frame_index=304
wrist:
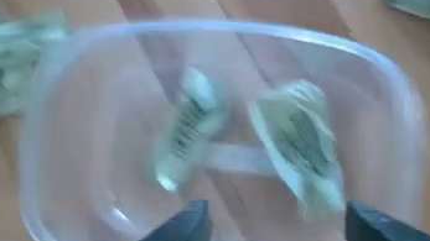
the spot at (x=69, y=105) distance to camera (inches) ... 8.5
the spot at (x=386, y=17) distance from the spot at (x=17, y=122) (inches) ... 7.6
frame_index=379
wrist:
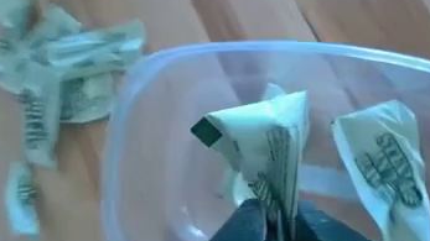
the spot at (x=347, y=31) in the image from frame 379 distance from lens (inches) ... 6.8
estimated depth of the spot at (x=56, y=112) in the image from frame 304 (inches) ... 8.6
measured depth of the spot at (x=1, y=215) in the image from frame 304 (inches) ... 8.8
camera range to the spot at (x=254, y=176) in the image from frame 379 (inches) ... 4.5
